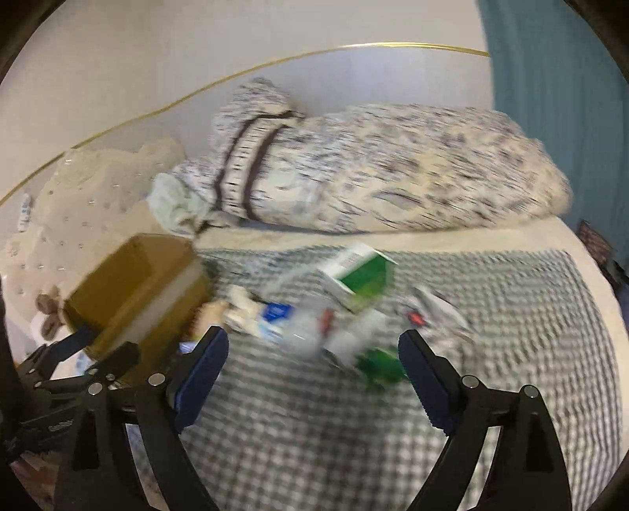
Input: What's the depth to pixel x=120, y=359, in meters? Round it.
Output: Estimated at 0.12m.
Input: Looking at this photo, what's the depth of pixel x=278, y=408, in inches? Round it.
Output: Estimated at 11in.
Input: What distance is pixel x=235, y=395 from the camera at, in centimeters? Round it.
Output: That's 30cm.
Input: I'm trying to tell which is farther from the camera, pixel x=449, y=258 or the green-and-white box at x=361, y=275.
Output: pixel x=449, y=258
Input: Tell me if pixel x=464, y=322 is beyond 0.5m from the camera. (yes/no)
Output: No
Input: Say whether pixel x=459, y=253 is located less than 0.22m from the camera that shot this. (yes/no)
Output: No
